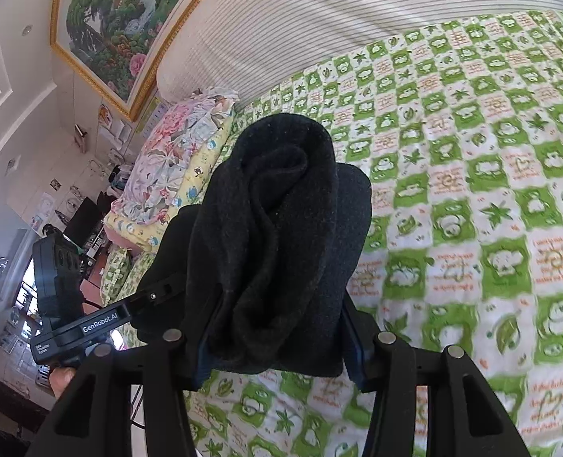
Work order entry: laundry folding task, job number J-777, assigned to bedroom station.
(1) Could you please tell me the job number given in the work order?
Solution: The job number is J-777.
(2) i need the depth for the spot at (136,149)
A rough figure will do.
Solution: 1.70 m.
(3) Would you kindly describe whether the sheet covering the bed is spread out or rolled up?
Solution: The sheet is spread out over the bed.
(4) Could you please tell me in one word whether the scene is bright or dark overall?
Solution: Bright
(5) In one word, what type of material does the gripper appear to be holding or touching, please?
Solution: Fabric
(6) Less than 0.062 m between the lens and the green checked bedspread at pixel (481,210)?
Solution: Nope.
